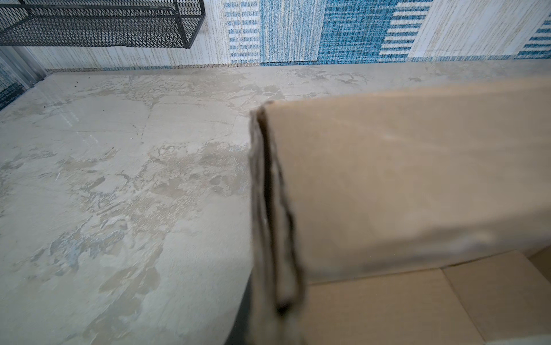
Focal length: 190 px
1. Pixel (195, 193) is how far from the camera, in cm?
Roughly 21.9 cm.
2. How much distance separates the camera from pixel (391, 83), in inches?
Roughly 14.2 in.
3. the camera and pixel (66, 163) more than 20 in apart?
No.
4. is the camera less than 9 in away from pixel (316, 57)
No.
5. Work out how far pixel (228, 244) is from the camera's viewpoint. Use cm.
Roughly 18.3 cm.
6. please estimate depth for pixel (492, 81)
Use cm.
Roughly 34.1 cm.
